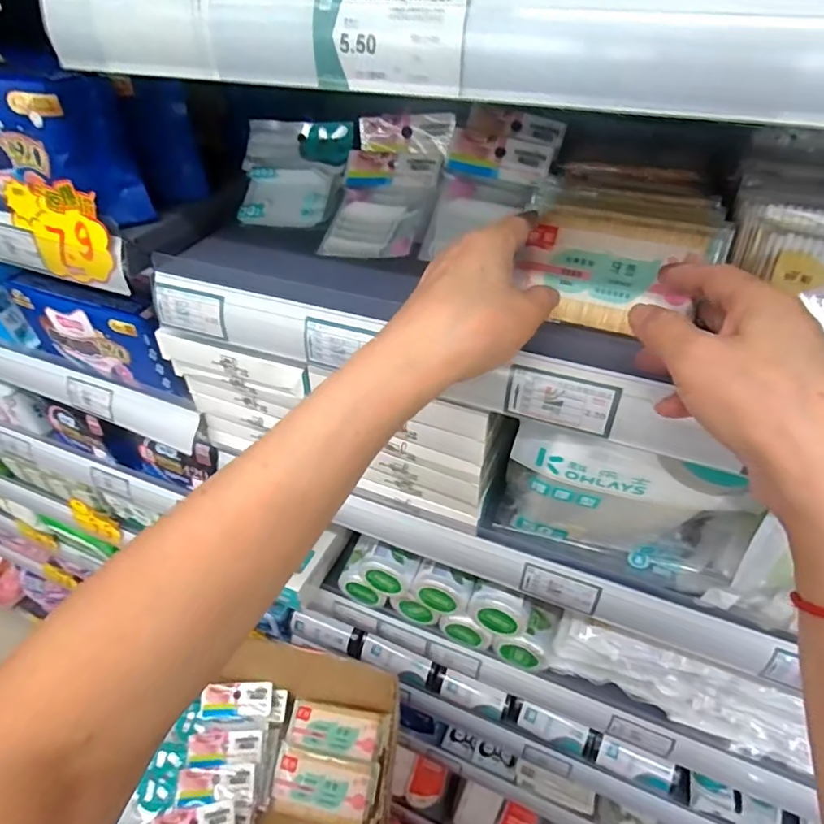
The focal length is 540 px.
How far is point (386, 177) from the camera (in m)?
0.441
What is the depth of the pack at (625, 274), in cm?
33.9
